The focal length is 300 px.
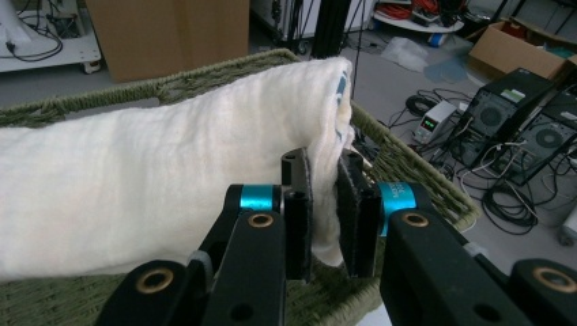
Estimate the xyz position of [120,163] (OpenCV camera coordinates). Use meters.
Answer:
(-0.081, 0.000, 0.143)

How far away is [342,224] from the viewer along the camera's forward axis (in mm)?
93

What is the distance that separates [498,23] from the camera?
2.026m

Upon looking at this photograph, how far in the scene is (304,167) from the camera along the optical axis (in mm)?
95

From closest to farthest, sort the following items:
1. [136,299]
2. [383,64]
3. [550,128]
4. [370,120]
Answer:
[136,299] < [370,120] < [550,128] < [383,64]

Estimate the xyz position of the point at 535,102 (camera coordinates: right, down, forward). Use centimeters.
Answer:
(103.0, -25.4, 121.6)

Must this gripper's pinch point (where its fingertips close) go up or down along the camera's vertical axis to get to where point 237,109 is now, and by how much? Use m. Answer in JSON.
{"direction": "up", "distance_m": 0.034}

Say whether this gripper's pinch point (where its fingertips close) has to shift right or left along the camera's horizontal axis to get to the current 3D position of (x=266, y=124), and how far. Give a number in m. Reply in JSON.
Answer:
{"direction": "left", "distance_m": 0.019}

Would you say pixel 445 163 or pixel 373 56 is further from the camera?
pixel 373 56

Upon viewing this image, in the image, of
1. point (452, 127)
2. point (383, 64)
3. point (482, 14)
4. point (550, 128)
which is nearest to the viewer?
point (550, 128)

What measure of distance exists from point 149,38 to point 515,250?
6.143 feet

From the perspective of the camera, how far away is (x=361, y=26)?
7.051 ft

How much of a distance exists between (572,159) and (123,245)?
2034 mm

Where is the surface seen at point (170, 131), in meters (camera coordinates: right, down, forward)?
(-0.058, -0.016, 0.147)

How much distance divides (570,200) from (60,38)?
2656 mm

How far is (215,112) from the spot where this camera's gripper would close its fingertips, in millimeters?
62

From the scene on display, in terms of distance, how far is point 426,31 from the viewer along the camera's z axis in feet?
7.375

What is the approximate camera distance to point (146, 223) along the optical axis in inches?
5.25

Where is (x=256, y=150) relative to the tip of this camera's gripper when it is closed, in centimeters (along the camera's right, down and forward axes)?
(-2.3, -1.5, 2.5)

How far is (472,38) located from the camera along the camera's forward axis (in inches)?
95.06

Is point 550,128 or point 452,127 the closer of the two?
point 550,128

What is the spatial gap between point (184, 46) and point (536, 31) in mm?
2221

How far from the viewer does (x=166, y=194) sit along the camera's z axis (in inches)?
5.23

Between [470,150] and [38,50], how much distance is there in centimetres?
218.6

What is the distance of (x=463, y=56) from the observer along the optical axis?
2303mm

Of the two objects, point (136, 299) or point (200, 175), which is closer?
point (136, 299)

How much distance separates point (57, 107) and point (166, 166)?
6.83 inches
